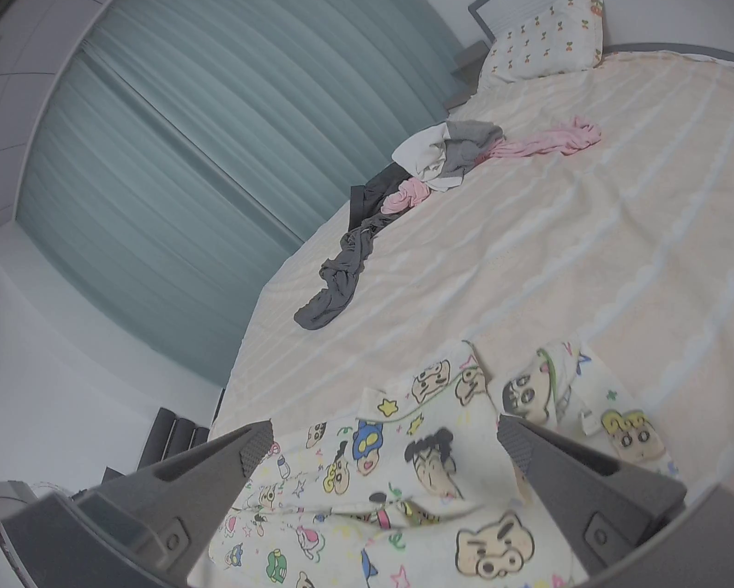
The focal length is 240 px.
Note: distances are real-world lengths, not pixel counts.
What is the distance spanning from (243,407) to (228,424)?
88 millimetres

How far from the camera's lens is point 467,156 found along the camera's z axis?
458mm

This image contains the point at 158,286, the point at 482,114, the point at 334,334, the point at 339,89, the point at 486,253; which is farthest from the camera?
the point at 158,286

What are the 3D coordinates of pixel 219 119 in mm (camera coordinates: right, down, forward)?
(-880, -1028, 1103)

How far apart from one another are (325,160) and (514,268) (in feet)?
4.652

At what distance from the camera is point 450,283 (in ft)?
1.023

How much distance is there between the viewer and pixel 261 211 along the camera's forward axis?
142.8 cm

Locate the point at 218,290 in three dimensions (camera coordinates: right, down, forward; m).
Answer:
(-1.119, -0.030, 1.640)

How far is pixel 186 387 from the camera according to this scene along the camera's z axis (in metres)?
1.754

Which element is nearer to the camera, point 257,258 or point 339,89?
point 339,89

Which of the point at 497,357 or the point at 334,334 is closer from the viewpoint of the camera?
the point at 497,357

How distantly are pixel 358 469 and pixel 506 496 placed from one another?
0.456 feet

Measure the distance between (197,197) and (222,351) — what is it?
4.159 ft

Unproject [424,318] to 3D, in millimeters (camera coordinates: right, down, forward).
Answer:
(76, 32, 308)

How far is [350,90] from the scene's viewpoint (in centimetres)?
117.0

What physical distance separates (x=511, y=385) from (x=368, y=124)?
1.585 m

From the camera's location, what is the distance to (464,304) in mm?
268

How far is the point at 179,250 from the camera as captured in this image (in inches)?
56.26

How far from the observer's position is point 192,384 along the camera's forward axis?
5.970 ft

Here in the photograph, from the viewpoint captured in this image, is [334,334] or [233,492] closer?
[233,492]

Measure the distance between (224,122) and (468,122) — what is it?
1398 mm

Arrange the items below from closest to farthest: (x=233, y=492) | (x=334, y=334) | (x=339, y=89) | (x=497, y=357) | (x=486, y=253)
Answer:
1. (x=233, y=492)
2. (x=497, y=357)
3. (x=486, y=253)
4. (x=334, y=334)
5. (x=339, y=89)

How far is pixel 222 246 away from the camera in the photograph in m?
1.492
